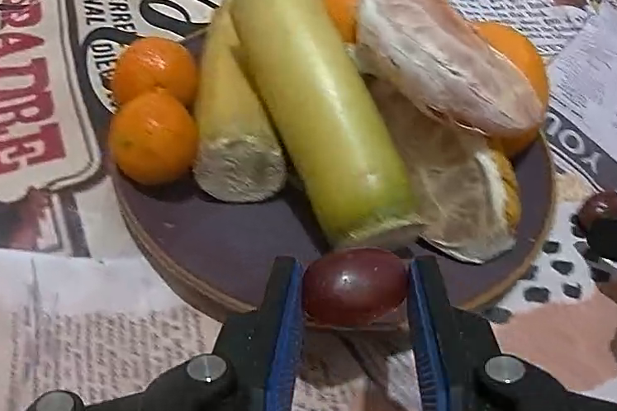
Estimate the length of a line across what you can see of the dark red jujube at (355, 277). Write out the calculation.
True size ≈ 1.9 cm
Edge pixels: (355, 248), (355, 328)
Size in pixels = 328 - 248 = 80 px
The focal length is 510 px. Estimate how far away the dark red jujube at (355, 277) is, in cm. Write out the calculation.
Distance = focal length · true size / size in pixels = 510 · 1.9 / 80 = 12.1 cm
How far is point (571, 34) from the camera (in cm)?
35.5
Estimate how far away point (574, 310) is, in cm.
19.1
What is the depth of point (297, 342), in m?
0.101
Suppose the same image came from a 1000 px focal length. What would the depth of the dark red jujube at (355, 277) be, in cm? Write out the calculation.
Distance = focal length · true size / size in pixels = 1000 · 1.9 / 80 = 23.8 cm
